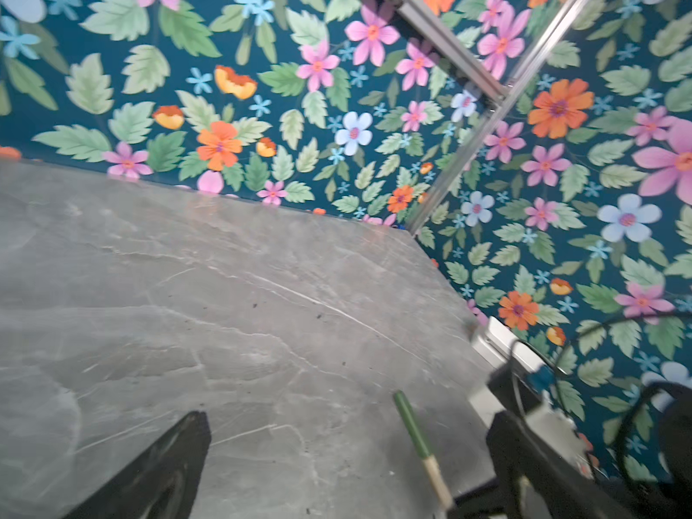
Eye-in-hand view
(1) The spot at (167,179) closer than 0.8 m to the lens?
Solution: Yes
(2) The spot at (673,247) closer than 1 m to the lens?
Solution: Yes
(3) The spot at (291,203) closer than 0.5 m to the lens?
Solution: No
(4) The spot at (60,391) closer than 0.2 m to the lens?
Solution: No
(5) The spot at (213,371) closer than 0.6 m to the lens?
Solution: Yes
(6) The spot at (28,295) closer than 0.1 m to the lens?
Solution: No
